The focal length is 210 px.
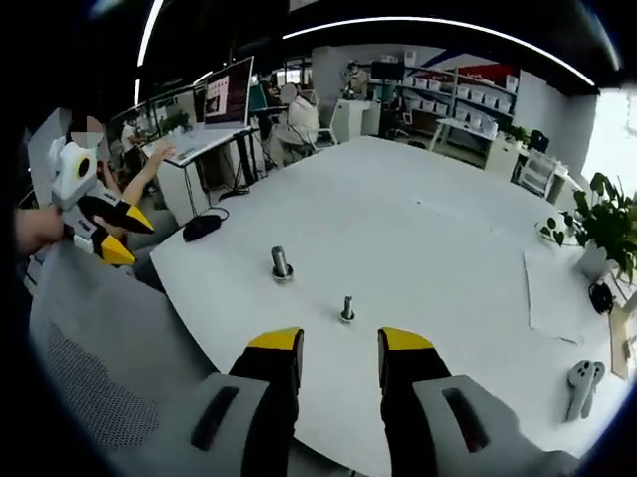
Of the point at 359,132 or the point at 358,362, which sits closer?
the point at 358,362

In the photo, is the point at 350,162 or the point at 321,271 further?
the point at 350,162

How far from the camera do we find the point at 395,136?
4.12 meters

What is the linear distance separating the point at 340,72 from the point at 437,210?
539.6 centimetres

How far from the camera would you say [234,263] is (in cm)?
38.5

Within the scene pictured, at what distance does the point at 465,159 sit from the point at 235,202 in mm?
4271

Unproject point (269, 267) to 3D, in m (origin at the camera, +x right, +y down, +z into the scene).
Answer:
(-0.116, 0.056, 0.379)

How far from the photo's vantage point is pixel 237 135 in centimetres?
55.0

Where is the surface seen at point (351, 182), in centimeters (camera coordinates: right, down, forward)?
(6.4, -17.3, 63.3)

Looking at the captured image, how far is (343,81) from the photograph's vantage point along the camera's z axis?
4.17m

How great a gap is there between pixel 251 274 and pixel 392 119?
4.82m

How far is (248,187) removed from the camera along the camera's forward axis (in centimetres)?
62.0

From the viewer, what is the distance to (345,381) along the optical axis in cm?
22.6

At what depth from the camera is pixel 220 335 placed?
10.64 inches

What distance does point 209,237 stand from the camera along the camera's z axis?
0.45m

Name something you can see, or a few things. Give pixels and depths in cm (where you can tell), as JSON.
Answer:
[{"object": "white controller", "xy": [582, 386]}, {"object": "thin upright threaded stud", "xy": [346, 310], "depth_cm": 27.9}, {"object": "white mesh chair", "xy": [90, 368]}, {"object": "potted plant", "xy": [607, 229]}]

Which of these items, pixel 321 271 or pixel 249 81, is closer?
pixel 321 271

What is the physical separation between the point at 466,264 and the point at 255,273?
0.42 metres
